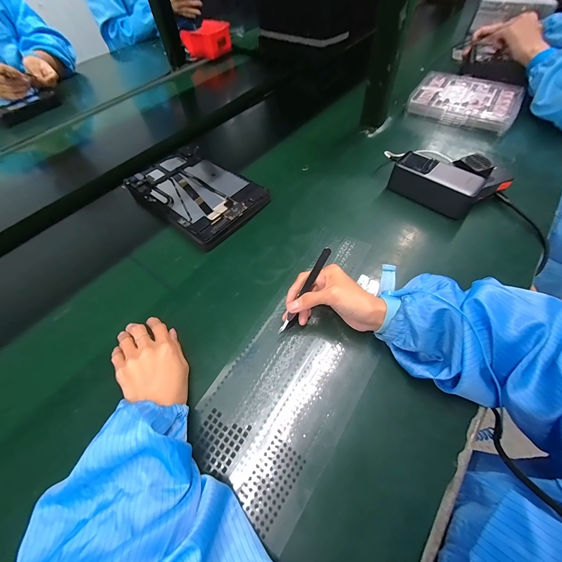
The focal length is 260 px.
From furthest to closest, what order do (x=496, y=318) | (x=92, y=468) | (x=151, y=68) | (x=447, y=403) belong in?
1. (x=151, y=68)
2. (x=447, y=403)
3. (x=496, y=318)
4. (x=92, y=468)

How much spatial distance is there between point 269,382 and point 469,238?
362 mm

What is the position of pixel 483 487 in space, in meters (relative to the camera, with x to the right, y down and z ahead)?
(0.176, 0.180, 0.224)

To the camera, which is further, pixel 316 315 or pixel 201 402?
pixel 316 315

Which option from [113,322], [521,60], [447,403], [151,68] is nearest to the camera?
[447,403]

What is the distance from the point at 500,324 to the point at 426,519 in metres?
0.190

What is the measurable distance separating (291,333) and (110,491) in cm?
22.1

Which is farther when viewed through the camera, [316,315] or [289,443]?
[316,315]

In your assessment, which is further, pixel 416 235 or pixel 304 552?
pixel 416 235

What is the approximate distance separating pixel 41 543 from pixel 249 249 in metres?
0.350

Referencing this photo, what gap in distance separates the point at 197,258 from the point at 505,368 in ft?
1.328

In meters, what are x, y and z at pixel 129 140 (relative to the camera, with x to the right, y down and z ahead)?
(-0.654, -0.609, 1.116)

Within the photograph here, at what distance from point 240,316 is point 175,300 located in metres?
0.099

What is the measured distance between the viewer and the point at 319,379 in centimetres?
29.7

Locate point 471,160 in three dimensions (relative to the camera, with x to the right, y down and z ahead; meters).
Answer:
(0.310, -0.197, 0.420)

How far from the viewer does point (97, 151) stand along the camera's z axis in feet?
3.392

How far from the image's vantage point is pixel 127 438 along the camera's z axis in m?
0.206

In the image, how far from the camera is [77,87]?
0.816 meters

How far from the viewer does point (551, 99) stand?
0.523 metres

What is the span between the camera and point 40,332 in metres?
0.347

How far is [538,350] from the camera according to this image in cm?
23.7

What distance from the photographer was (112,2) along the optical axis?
92.1 cm

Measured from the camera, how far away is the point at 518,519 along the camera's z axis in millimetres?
156
